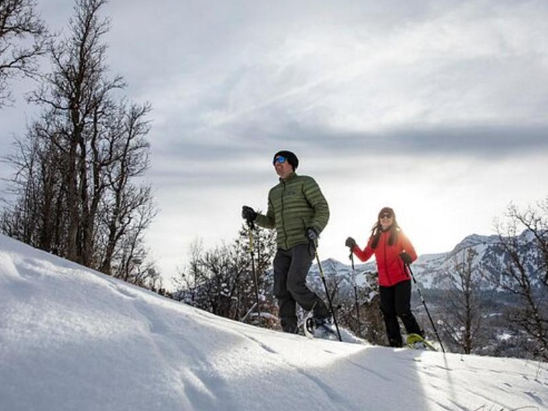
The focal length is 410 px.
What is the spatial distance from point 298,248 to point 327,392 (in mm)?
2991

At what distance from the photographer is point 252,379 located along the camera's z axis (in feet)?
4.08

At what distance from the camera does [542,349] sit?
18112 mm

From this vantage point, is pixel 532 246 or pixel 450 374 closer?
pixel 450 374

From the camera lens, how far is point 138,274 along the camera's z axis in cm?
1723

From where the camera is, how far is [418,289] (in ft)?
18.7

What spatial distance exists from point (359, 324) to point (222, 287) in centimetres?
889

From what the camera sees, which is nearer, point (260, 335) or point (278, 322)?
point (260, 335)

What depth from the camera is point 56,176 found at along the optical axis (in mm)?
18726

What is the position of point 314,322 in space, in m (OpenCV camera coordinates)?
(0.47, 1.37, 4.70)

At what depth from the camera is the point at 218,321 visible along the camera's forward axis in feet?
6.68

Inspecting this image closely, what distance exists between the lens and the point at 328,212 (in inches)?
173

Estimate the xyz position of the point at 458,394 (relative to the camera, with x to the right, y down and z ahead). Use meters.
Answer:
(0.90, 0.92, 1.94)

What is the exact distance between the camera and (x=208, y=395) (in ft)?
3.50

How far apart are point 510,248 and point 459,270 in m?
4.09

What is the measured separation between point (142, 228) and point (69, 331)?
2185 centimetres

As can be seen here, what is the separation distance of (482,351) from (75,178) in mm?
29269

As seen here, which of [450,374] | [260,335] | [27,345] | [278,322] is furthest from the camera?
[278,322]

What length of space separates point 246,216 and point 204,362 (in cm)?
379

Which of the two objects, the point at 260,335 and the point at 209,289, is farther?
the point at 209,289

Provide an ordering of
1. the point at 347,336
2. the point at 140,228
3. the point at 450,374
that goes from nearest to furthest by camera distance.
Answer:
1. the point at 450,374
2. the point at 347,336
3. the point at 140,228

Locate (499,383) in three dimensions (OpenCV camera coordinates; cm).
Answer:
(144, 114, 253)

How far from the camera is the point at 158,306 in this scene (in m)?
1.66
